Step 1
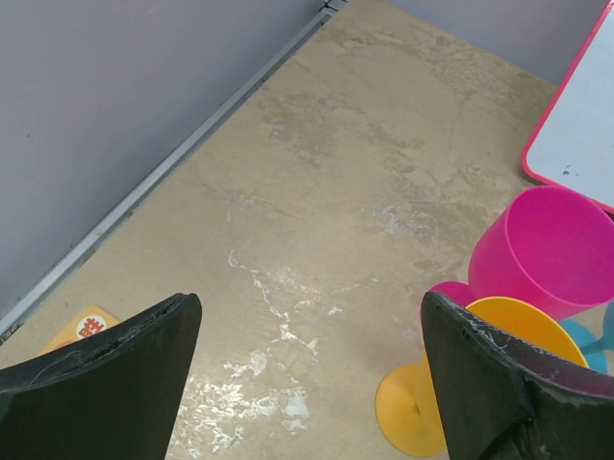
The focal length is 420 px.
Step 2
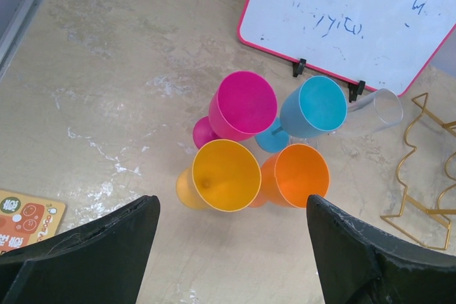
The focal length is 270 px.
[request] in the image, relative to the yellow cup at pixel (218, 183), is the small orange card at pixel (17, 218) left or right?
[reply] left
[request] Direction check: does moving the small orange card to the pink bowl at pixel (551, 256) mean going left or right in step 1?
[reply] right
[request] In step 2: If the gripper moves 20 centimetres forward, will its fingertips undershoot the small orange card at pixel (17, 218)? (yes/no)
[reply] no
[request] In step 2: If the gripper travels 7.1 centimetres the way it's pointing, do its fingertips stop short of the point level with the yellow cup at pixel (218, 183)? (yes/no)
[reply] yes
